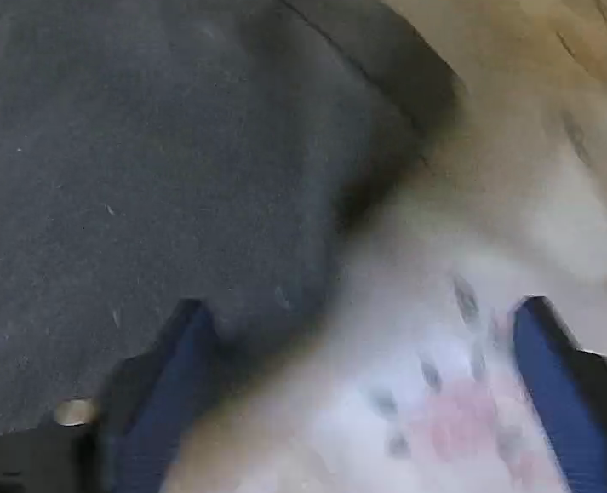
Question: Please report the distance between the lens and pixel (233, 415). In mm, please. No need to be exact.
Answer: 161 mm

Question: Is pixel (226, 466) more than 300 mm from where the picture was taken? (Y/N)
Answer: N

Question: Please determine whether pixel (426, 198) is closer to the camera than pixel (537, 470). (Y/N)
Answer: N

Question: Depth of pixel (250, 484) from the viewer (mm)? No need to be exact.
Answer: 154 mm

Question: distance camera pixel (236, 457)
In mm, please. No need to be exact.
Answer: 157 mm

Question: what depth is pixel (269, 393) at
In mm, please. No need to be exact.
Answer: 160 mm

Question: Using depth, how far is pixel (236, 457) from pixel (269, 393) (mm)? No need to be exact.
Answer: 24 mm

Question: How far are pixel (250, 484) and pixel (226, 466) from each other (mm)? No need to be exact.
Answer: 10 mm

